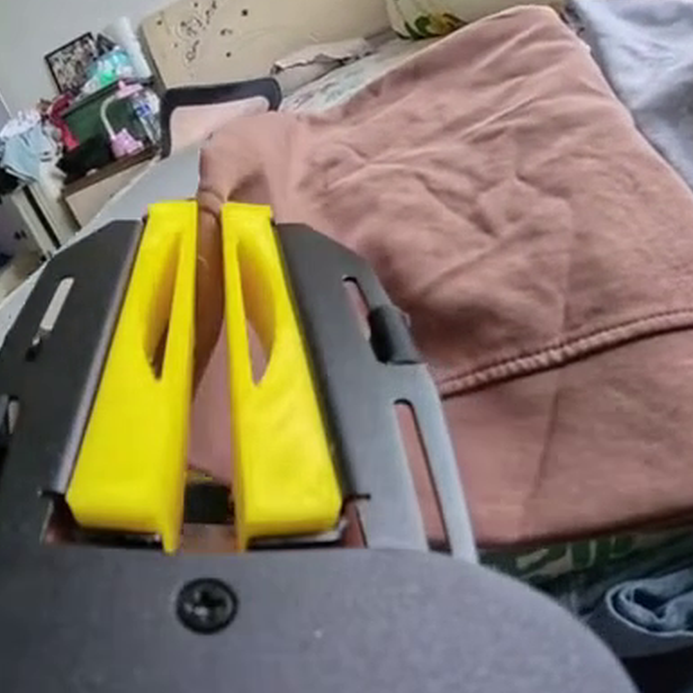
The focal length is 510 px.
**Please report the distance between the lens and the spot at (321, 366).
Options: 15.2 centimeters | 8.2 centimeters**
8.2 centimeters

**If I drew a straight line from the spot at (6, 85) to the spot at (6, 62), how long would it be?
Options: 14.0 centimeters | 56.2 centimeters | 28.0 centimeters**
14.0 centimeters

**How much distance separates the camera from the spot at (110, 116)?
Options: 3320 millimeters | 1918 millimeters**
1918 millimeters

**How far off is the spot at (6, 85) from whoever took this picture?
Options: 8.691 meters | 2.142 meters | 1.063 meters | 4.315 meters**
2.142 meters

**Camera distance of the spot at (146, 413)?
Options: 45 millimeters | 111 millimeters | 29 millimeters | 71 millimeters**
71 millimeters

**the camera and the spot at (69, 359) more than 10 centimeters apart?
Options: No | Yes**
No

